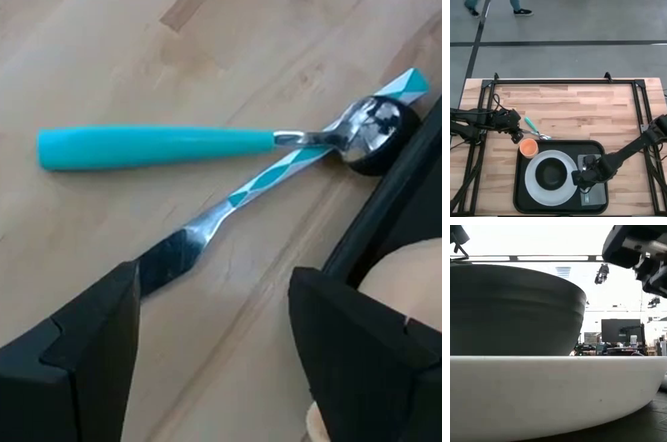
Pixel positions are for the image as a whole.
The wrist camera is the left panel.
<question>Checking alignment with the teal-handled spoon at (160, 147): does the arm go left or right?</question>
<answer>left</answer>
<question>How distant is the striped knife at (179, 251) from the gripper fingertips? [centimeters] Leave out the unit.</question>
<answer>9.3</answer>
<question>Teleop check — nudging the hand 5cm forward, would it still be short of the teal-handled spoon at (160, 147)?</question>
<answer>yep</answer>
